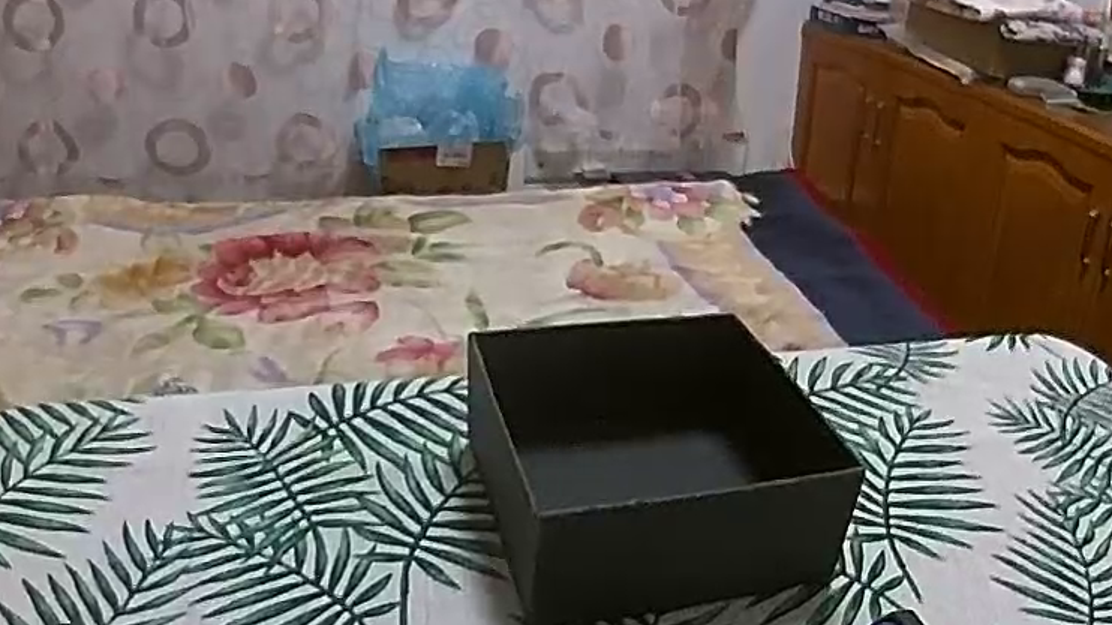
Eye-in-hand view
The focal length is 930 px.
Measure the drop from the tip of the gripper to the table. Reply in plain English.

I'd estimate 15.3 centimetres.

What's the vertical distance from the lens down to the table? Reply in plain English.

The camera is at 25.0 centimetres.

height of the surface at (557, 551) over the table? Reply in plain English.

Its height is 4.0 centimetres.

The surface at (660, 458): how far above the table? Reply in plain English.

It's 0.0 centimetres up.

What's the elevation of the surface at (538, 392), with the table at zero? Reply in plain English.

Its height is 2.7 centimetres.

